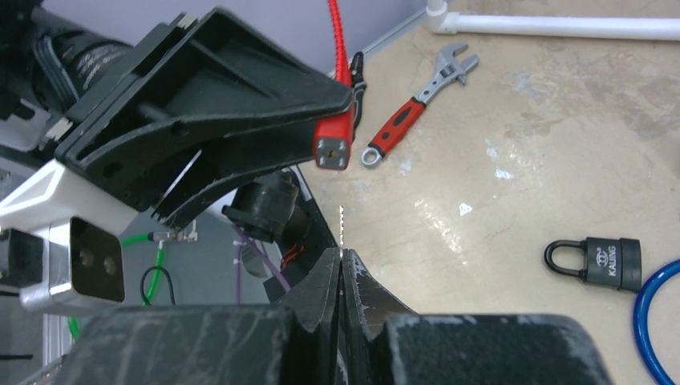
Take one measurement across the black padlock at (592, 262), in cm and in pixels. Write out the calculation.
Physical span: about 5.0 cm
Edge pixels: (592, 283), (593, 237)
Span in the image = sqrt((593 - 592)^2 + (283 - 237)^2) = 46 px
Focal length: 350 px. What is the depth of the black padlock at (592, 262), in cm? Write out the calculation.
Depth = focal length * physical span / span in the image = 350 * 5.0 / 46 = 38.0 cm
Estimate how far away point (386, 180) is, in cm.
53.2
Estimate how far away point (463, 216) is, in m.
0.470
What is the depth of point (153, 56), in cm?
16.6
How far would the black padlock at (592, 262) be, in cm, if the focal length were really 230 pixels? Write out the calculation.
Depth = focal length * physical span / span in the image = 230 * 5.0 / 46 = 25.0 cm
